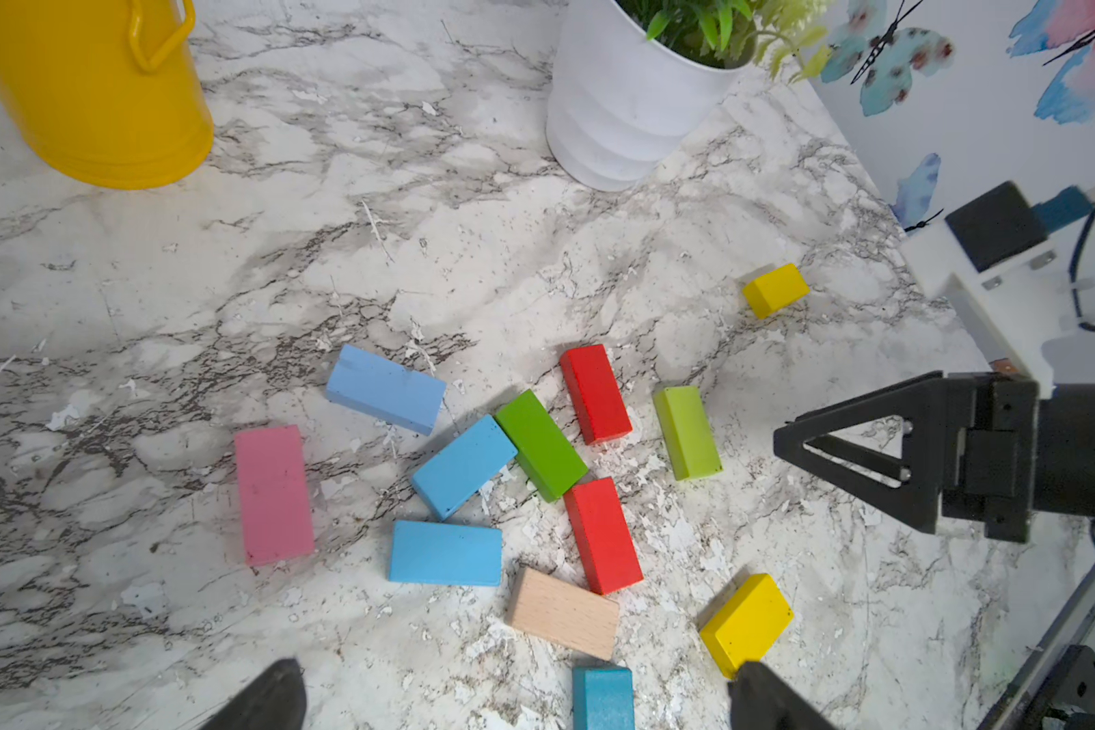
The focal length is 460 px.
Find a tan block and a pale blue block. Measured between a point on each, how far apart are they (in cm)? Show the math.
Tan block: at (556, 610), depth ≈ 24.8 cm
Pale blue block: at (373, 385), depth ≈ 25.3 cm
Difference across the image ≈ 15.1 cm
Depth difference = 25.3 - 24.8 = 0.5 cm
Straight-line distance = √(difference across the image² + depth difference²) = √(15.1² + 0.5²) = 15.1 cm
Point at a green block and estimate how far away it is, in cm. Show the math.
Location: (551, 463)
Opposite edges: (508, 404), (569, 488)
Size in pixels = √((569 - 508)² + (488 - 404)²) = 104 px
True size ≈ 5.9 cm
Depth = focal length · true size / size in pixels = 460 · 5.9 / 104 = 26.1 cm
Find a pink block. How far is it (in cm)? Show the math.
Location: (268, 451)
Opposite edges: (266, 428), (280, 559)
Size in pixels = √((280 - 266)² + (559 - 428)²) = 132 px
True size ≈ 5.9 cm
Depth = focal length · true size / size in pixels = 460 · 5.9 / 132 = 20.6 cm
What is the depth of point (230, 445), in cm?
23.5
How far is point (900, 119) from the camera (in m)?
0.567
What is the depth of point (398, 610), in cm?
23.7
